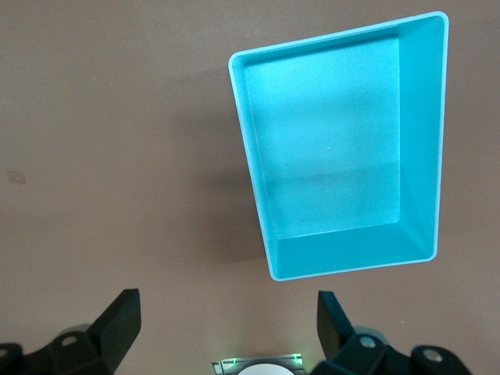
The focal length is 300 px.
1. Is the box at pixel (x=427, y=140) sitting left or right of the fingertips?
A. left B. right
B
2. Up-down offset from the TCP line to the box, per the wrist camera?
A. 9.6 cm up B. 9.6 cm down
A
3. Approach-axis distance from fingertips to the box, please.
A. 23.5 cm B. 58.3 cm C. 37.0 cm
A
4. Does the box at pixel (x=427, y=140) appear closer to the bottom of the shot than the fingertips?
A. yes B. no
B
